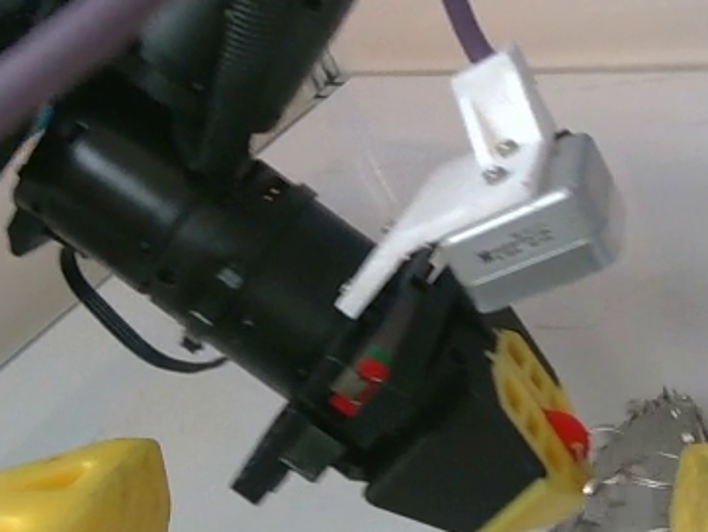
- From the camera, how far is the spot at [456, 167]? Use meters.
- It's about 0.21 meters away.
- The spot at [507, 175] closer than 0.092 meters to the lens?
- No
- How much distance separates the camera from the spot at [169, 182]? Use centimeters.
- Close to 22 centimeters.
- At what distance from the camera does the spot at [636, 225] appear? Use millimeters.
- The depth is 482 millimeters.
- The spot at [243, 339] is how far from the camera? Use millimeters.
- Roughly 230 millimeters.
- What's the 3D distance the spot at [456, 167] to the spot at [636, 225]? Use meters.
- roughly 0.31 meters
